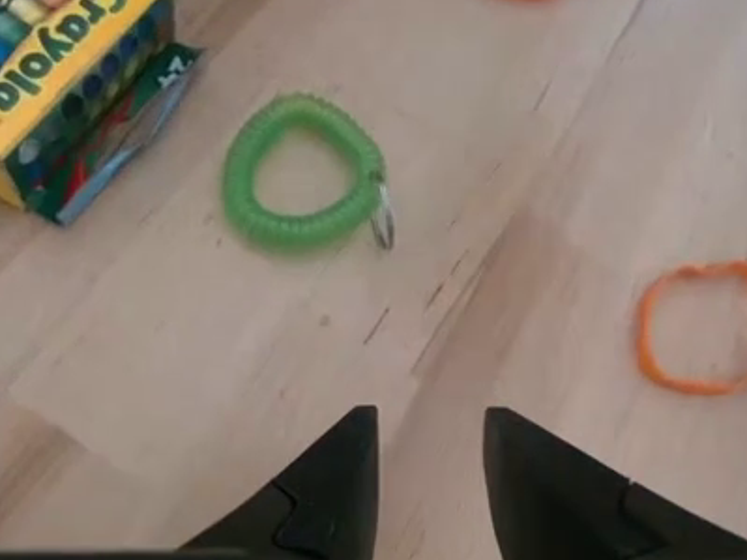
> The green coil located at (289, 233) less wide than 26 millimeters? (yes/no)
no
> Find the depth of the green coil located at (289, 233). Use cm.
Maybe 18.0 centimeters.
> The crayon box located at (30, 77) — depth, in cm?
It's 15.1 centimeters away.
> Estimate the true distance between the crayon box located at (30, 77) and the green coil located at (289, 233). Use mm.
I get 76 millimeters.
